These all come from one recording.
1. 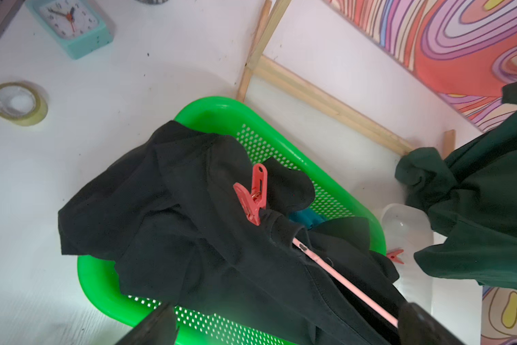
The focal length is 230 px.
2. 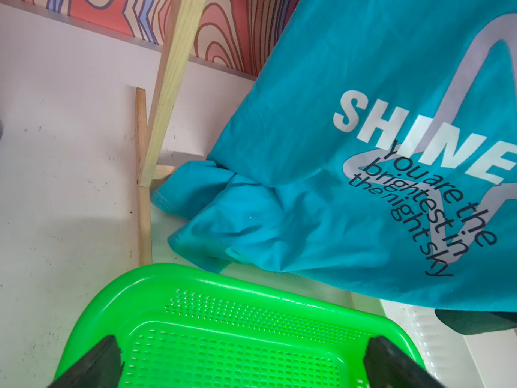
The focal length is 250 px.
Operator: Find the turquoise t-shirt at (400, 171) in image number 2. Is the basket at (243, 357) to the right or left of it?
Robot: Left
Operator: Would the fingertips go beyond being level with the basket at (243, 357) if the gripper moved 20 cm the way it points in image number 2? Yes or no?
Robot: Yes
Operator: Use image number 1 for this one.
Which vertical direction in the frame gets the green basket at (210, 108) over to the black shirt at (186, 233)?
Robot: Down
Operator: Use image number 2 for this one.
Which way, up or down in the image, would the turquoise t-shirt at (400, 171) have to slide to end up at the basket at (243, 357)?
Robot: Down
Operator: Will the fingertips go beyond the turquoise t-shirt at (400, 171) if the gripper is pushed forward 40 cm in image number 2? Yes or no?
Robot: Yes
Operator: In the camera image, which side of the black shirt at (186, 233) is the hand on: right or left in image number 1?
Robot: Right
